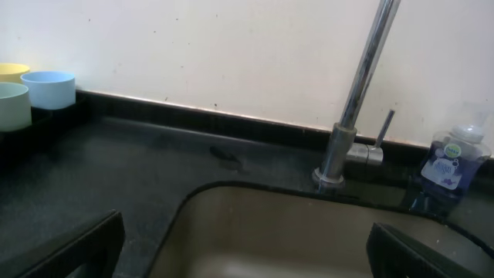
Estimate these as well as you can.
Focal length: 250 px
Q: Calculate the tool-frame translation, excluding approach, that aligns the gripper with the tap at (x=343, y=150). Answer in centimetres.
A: 14.7 cm right, 12.4 cm down
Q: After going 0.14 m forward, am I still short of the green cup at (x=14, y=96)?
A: yes
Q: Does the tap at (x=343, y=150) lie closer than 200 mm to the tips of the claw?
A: no
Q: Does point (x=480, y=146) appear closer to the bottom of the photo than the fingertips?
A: no
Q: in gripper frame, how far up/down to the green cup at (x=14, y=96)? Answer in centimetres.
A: 3.7 cm down
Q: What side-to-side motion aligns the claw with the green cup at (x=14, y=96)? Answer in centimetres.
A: 32.8 cm left
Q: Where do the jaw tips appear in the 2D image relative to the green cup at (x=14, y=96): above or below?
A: below
